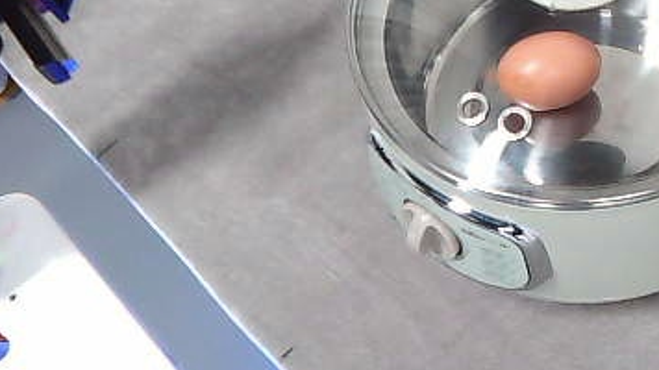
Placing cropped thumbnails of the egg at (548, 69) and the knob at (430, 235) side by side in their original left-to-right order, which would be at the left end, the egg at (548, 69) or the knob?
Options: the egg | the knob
the knob

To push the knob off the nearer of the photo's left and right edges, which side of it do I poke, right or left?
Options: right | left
left

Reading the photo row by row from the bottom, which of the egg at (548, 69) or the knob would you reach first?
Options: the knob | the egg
the knob

